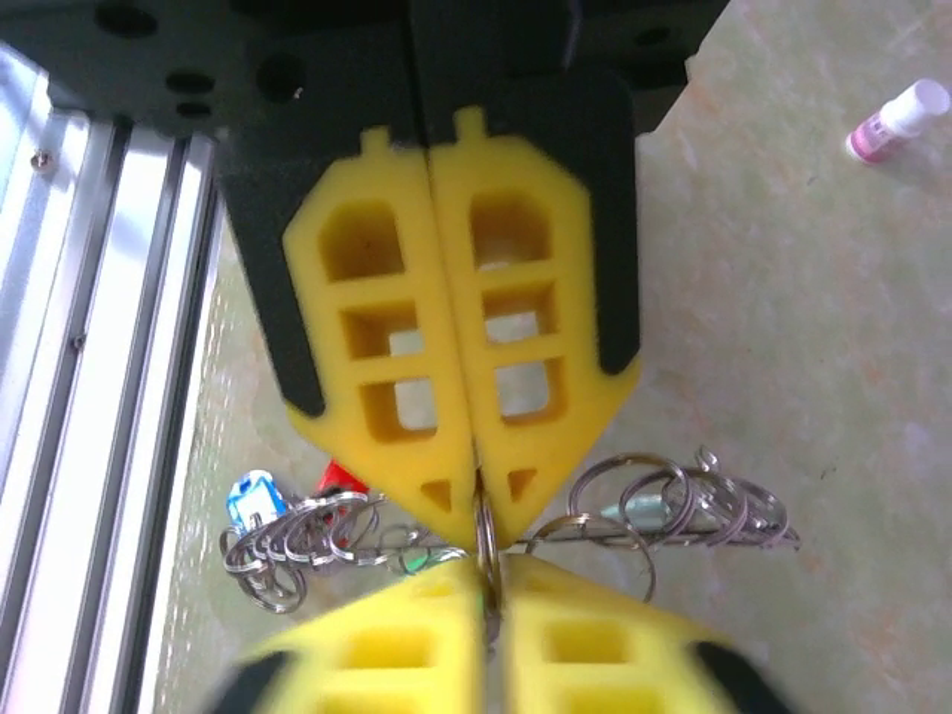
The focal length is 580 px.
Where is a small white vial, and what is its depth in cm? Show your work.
Pixel: (908, 115)
Opposite edges: (886, 105), (910, 137)
Apparent size = sqrt((910 - 886)^2 + (137 - 105)^2) = 40 px
Real size ≈ 2.5 cm
Distance from the camera = focal length * real size / apparent size = 580 * 2.5 / 40 = 36.2 cm
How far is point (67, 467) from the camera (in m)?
0.256
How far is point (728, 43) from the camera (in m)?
0.399
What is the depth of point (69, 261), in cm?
28.0
